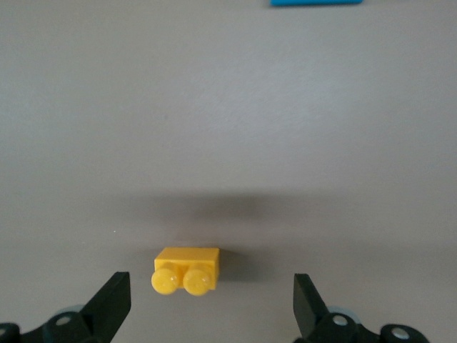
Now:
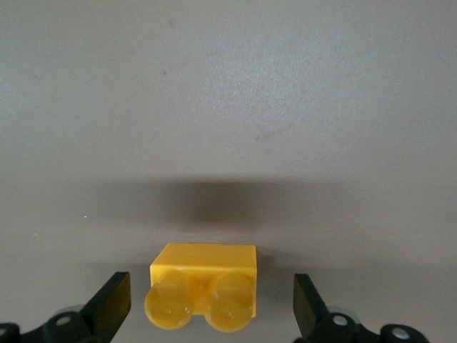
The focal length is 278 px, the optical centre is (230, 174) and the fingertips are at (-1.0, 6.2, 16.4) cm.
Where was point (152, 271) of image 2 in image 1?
[155, 262]
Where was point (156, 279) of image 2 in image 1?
[158, 267]
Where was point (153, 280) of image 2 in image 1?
[156, 267]
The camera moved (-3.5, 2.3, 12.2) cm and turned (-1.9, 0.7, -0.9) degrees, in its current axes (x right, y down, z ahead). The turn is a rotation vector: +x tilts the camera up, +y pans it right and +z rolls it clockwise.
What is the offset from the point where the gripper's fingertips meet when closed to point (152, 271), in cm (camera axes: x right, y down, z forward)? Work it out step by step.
In image 1: (155, 262)
Lens distortion: small
With the camera's turn undone = (155, 262) rotated by (1.9, -0.7, 0.9) degrees = (151, 251)
Disparity in y = 251 - 271 = -20 px
Pixels from centre = 251 - 174 = 77 px
Depth = (focal length * move down - pixels from centre * move ahead) / disparity = (278 * 2.3 - 77 * 12.2) / (-20) = (639.4 - 939.4) / (-20) = -300 / (-20) = 15.0 cm
Right of the camera = (x - centre x) * depth / focal length = (152 - 230) * 15.0 / 278 = -4.2 cm
Down from the camera = (y - centre y) * depth / focal length = (271 - 174) * 15.0 / 278 = 5.2 cm
From the fingertips = (right, down, depth) - fingertips = (-4.2, 5.2, 15.0) - (-1.0, 6.2, 16.4) = (-3.2, -1.0, -1.4) cm
Between the fingers? maybe
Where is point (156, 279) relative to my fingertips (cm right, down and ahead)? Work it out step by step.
In image 1: (158, 267)
Lens distortion: small
With the camera's turn undone = (158, 267) rotated by (1.9, -0.7, 0.9) degrees = (154, 256)
Disparity in y = 256 - 279 = -23 px
Pixels from centre = 256 - 174 = 82 px
Depth = (focal length * move down - pixels from centre * move ahead) / disparity = (278 * 2.3 - 82 * 12.2) / (-23) = (639.4 - 1000.4) / (-23) = -361 / (-23) = 15.7 cm
Right of the camera = (x - centre x) * depth / focal length = (156 - 230) * 15.7 / 278 = -4.2 cm
Down from the camera = (y - centre y) * depth / focal length = (279 - 174) * 15.7 / 278 = 5.9 cm
From the fingertips = (right, down, depth) - fingertips = (-4.2, 5.9, 15.7) - (-1.0, 6.2, 16.4) = (-3.2, -0.3, -0.7) cm
Between the fingers? maybe
